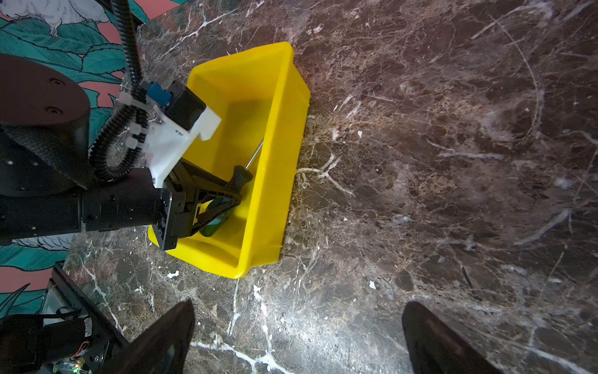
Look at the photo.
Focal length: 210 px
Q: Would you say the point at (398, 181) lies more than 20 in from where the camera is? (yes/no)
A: no
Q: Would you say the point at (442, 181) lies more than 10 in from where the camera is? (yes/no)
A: no
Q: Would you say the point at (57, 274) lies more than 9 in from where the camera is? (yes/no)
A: yes
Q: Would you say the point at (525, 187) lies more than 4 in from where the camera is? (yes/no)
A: yes
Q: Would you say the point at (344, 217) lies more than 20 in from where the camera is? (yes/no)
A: no
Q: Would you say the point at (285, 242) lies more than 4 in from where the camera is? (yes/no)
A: yes
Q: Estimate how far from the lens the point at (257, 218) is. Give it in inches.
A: 8.0
